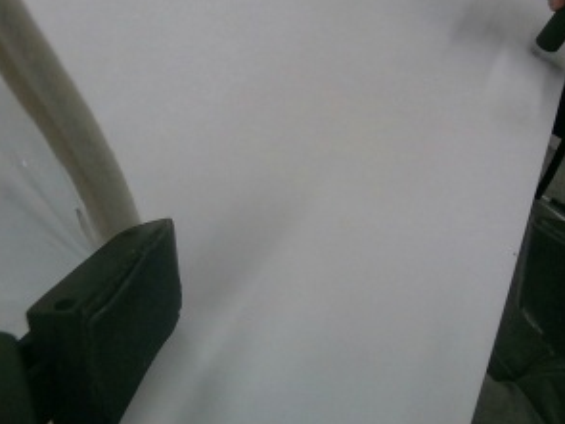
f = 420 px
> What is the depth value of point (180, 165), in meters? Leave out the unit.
0.217
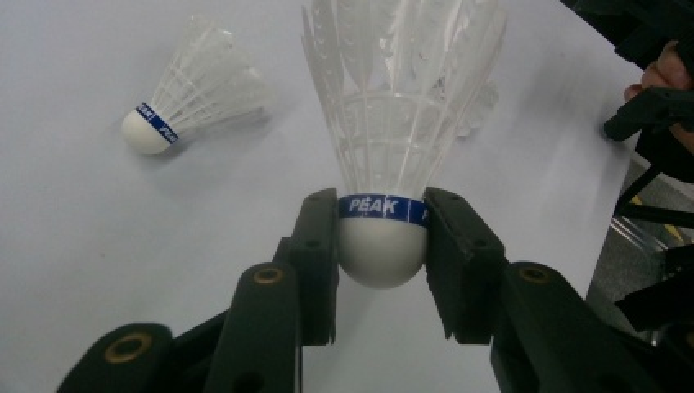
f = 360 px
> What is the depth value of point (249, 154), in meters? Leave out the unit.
0.224
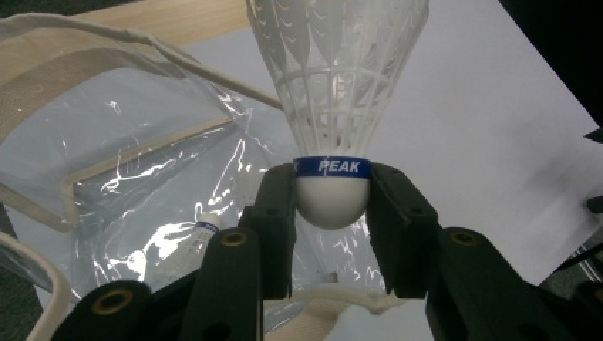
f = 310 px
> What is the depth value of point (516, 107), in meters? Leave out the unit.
0.501
